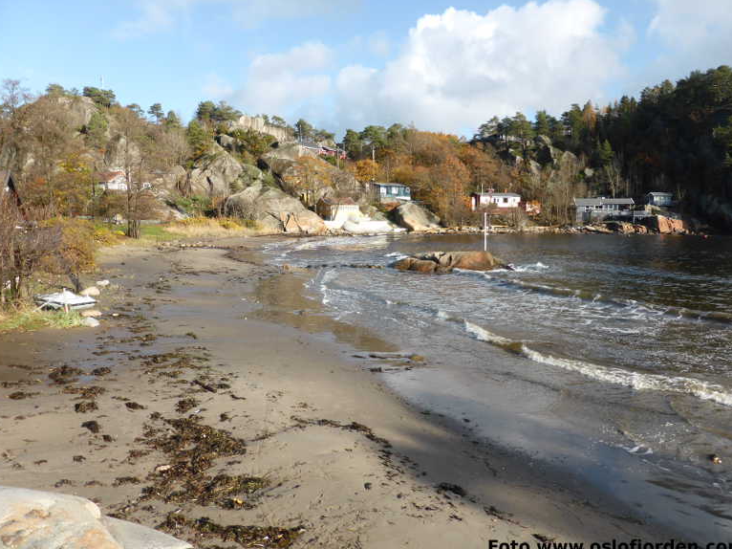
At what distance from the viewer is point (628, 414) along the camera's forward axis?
815cm

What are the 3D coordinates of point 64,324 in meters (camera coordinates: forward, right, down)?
(11.83, -7.62, 1.27)

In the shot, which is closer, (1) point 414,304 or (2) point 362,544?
(2) point 362,544

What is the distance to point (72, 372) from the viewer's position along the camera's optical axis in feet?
28.3

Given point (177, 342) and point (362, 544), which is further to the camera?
point (177, 342)

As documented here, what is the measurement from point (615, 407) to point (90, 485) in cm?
825

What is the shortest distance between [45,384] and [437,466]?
21.8 feet

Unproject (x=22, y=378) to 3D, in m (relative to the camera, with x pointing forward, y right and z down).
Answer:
(8.12, -5.97, 1.80)

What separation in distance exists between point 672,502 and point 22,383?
9.77 metres

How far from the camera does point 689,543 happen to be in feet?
15.5

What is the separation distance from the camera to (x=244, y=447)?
6.10 m

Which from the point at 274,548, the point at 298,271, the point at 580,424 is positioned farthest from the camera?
the point at 298,271

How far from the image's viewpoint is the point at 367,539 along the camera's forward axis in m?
4.34

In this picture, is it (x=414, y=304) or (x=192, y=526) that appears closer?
(x=192, y=526)

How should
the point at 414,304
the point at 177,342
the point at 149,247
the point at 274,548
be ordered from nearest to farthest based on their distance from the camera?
the point at 274,548 < the point at 177,342 < the point at 414,304 < the point at 149,247

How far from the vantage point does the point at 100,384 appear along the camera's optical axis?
8175 millimetres

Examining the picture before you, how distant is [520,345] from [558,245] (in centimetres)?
4487

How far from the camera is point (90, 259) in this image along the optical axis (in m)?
20.3

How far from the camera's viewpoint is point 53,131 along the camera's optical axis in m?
37.5

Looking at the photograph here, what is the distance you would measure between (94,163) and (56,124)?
621 inches

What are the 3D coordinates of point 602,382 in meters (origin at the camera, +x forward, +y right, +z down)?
(9.83, 5.02, 2.28)

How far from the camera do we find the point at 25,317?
11933 mm

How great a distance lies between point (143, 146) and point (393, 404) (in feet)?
226
